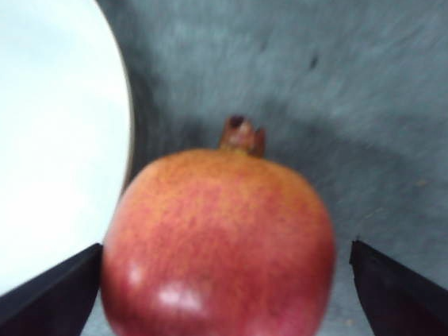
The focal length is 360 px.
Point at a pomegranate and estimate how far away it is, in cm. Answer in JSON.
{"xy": [219, 256], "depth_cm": 9.0}
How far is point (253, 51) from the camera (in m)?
0.163
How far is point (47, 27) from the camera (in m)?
0.184
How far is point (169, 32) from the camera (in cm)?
17.1
